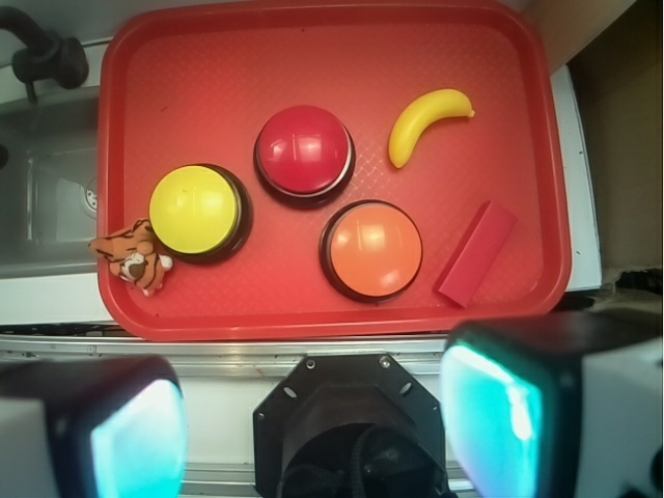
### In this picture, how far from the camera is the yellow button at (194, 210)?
276 millimetres.

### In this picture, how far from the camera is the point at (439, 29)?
316 millimetres.

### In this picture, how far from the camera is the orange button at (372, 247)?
275 millimetres.

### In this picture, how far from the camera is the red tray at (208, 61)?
313 millimetres.

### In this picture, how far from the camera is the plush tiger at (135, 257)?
288 millimetres.

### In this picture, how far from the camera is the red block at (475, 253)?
293 millimetres.

